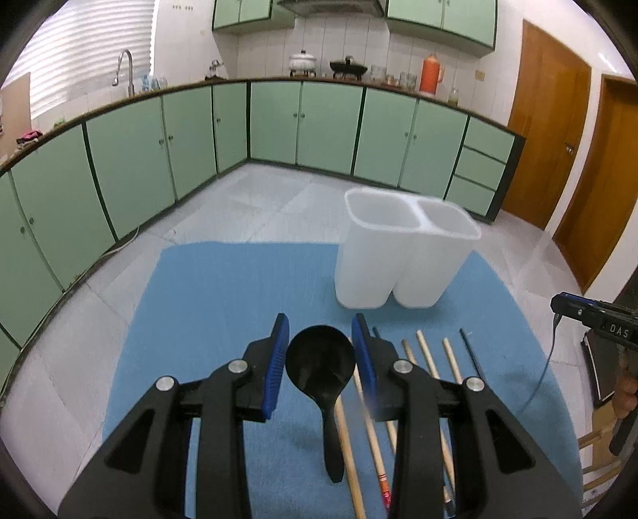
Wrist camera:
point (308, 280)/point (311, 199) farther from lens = point (311, 199)
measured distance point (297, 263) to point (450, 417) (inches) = 12
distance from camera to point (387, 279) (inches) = 10
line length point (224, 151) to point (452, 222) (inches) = 72
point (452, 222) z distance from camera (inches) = 10
